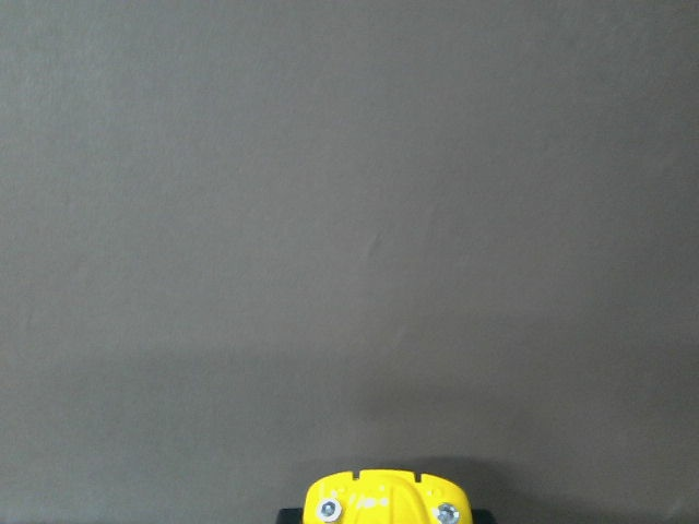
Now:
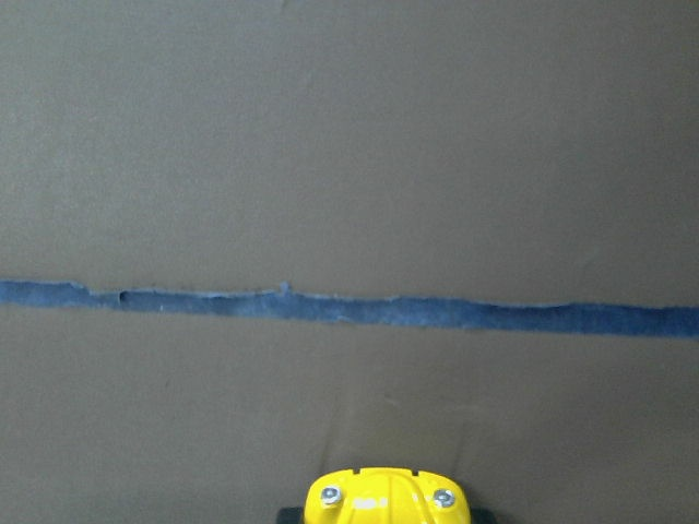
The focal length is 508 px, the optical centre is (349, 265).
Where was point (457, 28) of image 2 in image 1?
[562, 267]
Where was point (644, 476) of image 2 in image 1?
out of view
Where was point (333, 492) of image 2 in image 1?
moved
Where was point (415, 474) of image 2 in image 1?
moved
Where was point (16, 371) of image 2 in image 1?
out of view
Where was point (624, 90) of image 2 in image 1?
out of view
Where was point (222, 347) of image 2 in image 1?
out of view
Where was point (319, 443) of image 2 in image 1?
out of view
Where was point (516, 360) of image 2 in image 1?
out of view
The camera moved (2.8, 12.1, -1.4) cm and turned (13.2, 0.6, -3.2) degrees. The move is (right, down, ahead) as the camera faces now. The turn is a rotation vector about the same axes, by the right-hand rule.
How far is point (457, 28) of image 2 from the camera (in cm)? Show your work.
In image 1: (562, 267)
Lens distortion: small
Corrected for the turn = (562, 267) rotated by (-13.2, -0.6, 3.2) degrees = (558, 398)
Shift in y = 398 - 28 = 370 px
Pixels from centre = 398 - 265 = 133 px
Depth = (focal length * move down - pixels from centre * move ahead) / shift = (508 * 12.1 - 133 * (-1.4)) / 370 = (6146.8 - (-186.2)) / 370 = 6333 / 370 = 17.1 cm
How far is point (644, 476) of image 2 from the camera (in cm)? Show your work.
In image 1: out of view, so can't triangulate
Depth: about 15.1 cm
